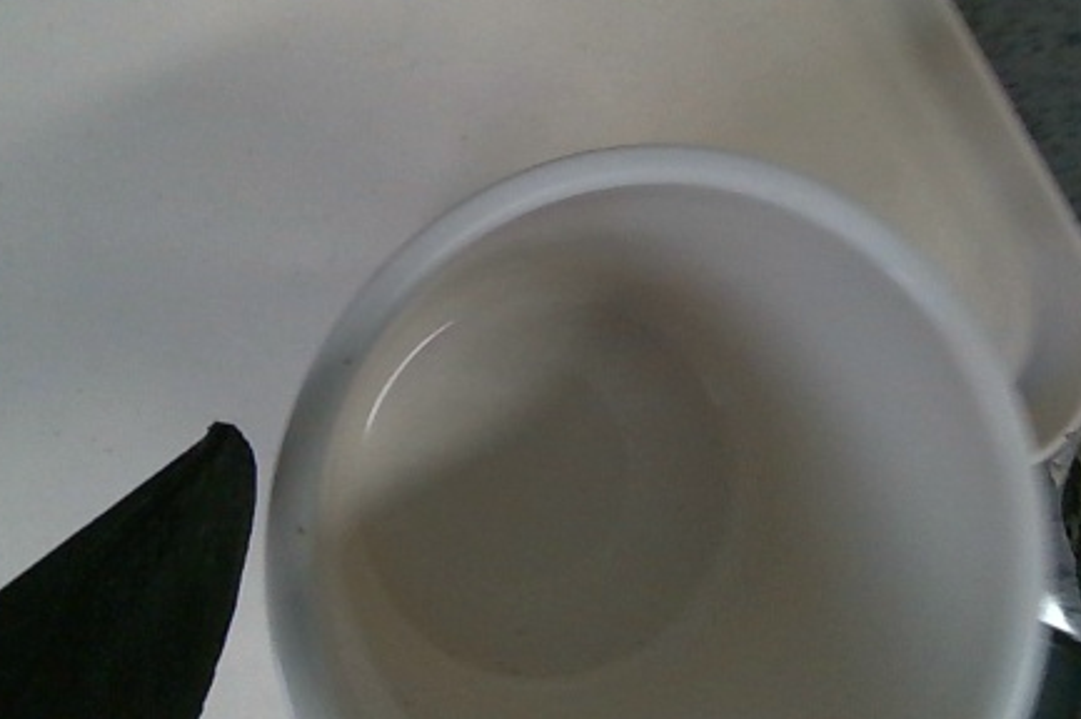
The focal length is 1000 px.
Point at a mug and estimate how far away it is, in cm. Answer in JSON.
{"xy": [657, 523], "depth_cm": 19.2}
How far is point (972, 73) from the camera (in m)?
0.221
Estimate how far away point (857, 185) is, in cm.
21.9
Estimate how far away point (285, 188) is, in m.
0.200
